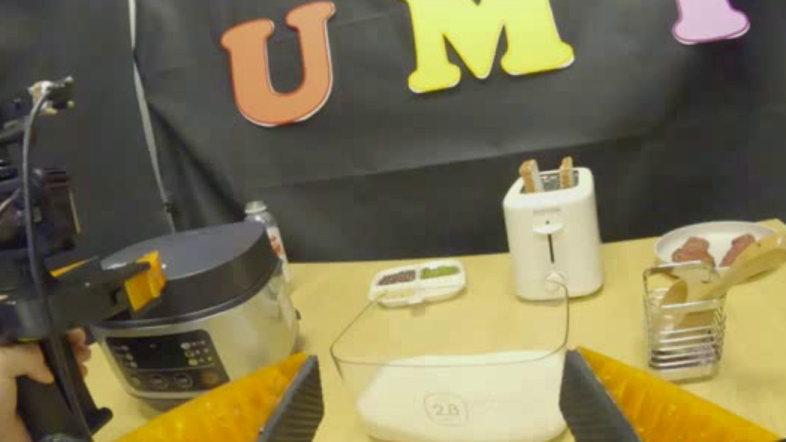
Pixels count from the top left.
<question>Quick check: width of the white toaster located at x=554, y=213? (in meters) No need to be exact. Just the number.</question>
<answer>0.13</answer>
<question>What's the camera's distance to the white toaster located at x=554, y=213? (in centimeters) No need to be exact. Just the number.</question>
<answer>62</answer>
